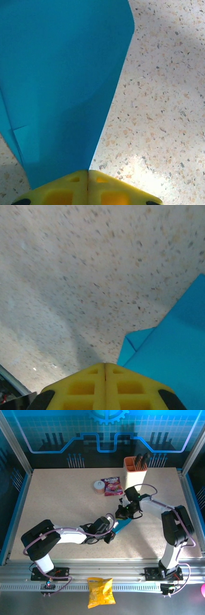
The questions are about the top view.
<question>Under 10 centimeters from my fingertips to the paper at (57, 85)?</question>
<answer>yes</answer>
